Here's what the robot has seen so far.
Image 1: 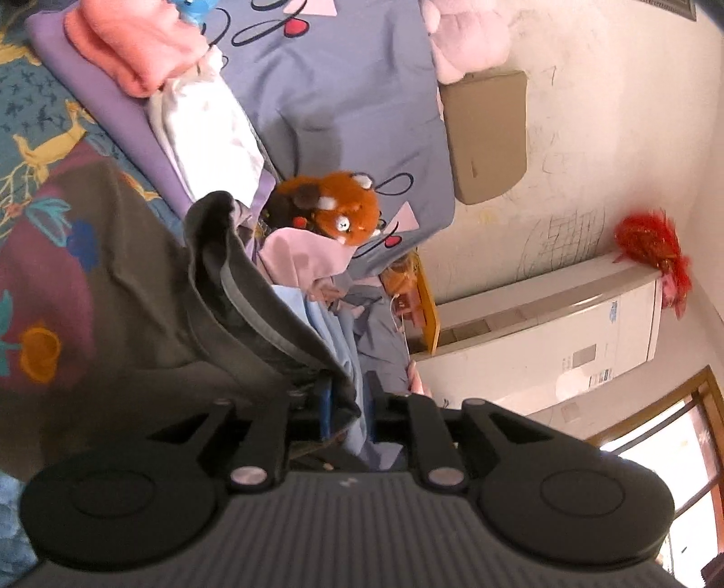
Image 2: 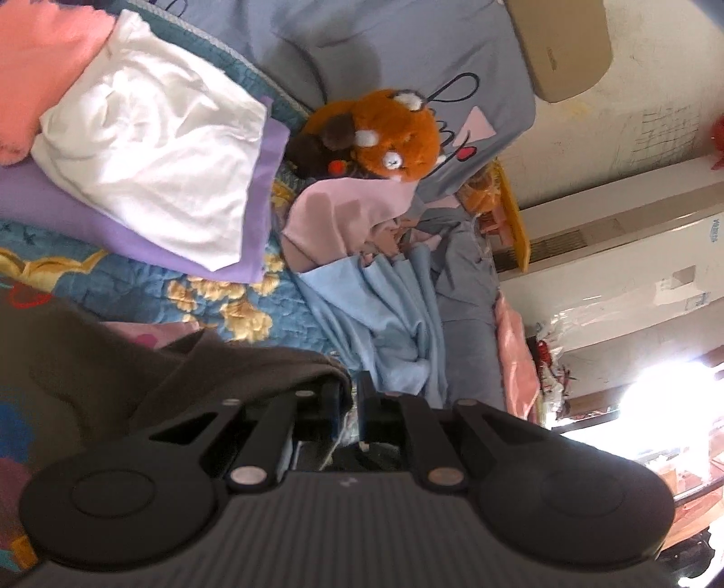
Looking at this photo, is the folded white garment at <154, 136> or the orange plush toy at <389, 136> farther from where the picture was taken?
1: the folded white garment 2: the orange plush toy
2
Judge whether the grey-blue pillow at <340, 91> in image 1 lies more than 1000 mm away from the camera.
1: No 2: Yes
1
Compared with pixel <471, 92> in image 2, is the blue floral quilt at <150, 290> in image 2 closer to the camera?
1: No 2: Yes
2
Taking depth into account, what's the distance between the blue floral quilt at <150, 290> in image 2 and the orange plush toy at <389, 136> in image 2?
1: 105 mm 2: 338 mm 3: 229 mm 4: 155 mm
2
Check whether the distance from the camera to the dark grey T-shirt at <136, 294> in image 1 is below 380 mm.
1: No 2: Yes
2
